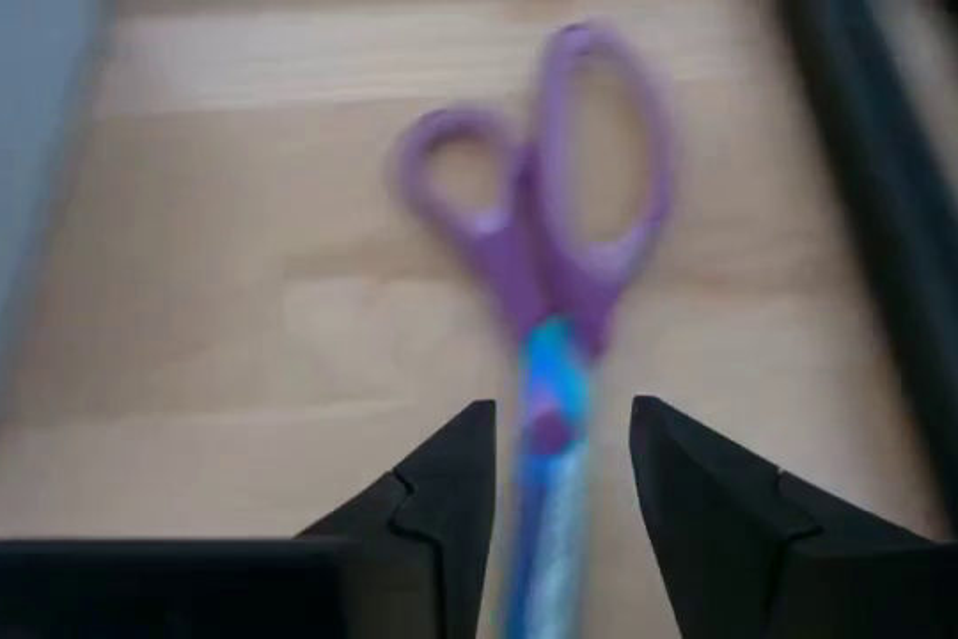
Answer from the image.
Input: Find the gripper-frame vertical offset from the pointing axis to the dark frame rail at (896, 267).
Output: 1.7 centimeters up
Input: how far sideways is the dark frame rail at (896, 267) from the tool tip
Output: 9.1 centimeters to the right
Input: From the tips of the fingers, how far forward along the approach axis is the dark frame rail at (896, 267)?
Output: roughly 4.9 centimeters
